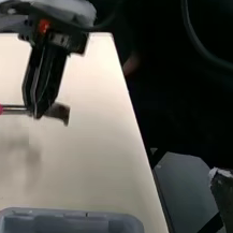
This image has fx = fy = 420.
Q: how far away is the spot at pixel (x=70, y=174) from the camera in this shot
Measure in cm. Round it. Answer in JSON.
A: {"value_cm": 41}
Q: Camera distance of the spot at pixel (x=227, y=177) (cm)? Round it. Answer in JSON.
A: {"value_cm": 10}
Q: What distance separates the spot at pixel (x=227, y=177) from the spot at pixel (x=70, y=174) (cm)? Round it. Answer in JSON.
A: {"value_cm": 31}
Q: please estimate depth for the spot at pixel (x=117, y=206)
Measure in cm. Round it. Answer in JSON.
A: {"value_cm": 37}
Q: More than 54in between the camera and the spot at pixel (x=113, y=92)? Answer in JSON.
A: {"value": false}
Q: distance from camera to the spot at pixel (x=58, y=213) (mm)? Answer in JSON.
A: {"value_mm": 326}
